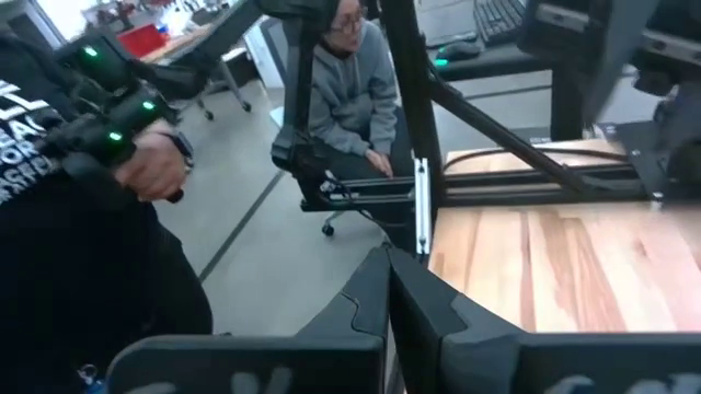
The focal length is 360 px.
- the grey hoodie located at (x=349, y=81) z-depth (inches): 42.9
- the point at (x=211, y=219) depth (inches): 97.7
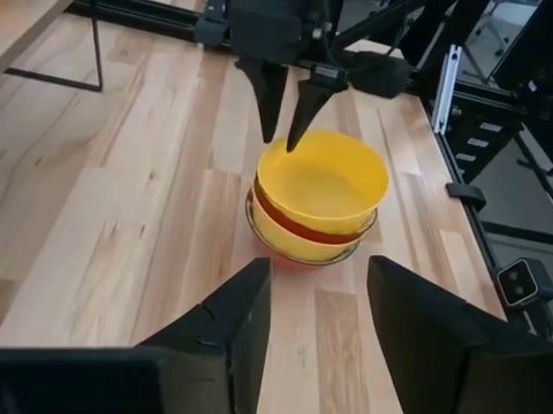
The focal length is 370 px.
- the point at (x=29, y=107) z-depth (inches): 18.1
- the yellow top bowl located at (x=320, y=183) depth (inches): 14.2
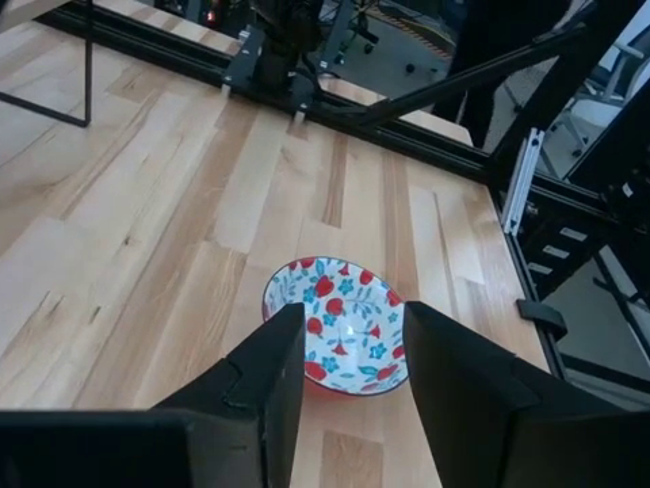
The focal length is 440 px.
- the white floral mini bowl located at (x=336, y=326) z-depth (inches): 14.5
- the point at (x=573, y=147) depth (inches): 133.2
